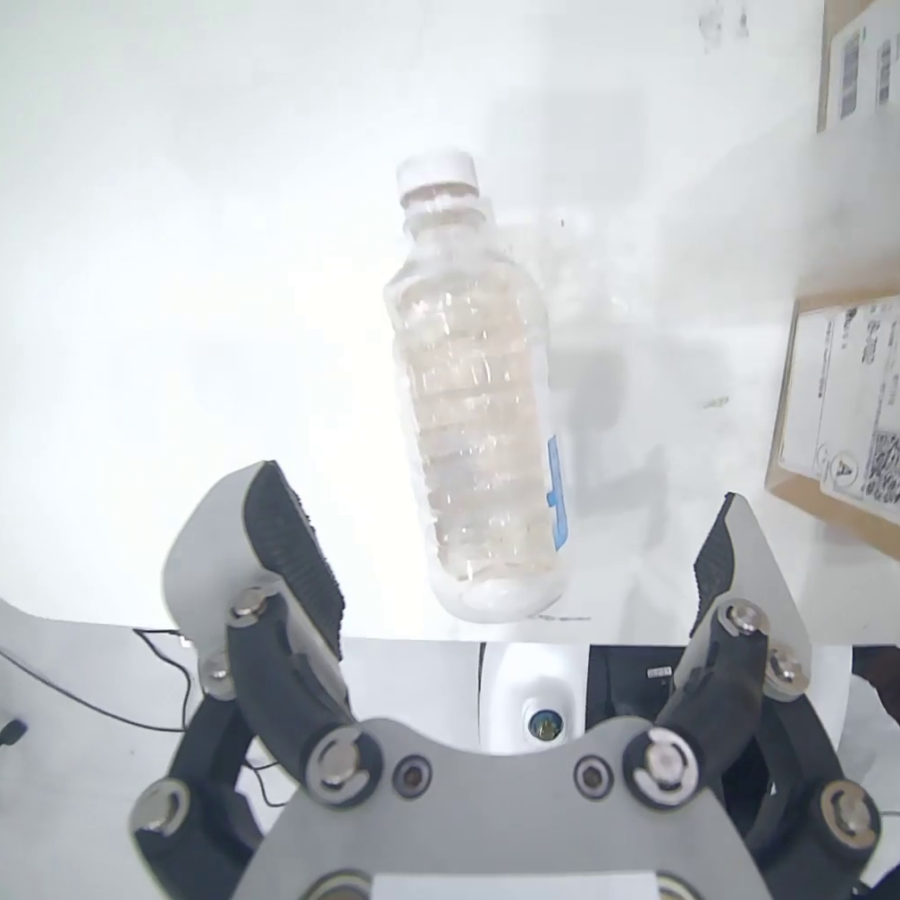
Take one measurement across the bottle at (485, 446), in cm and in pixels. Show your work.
Physical size ≈ 17.9 cm
Opposite edges: (443, 149), (510, 622)
Size in pixels = √((510 − 443)² + (622 − 149)²) = 478 px
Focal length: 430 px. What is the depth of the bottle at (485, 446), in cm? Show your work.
Depth = focal length × physical size / size in pixels = 430 × 17.9 / 478 = 16.1 cm
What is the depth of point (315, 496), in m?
0.23
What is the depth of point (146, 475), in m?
0.22
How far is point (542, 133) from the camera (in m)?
0.18
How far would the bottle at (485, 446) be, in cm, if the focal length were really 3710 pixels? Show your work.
Depth = focal length × physical size / size in pixels = 3710 × 17.9 / 478 = 138.9 cm
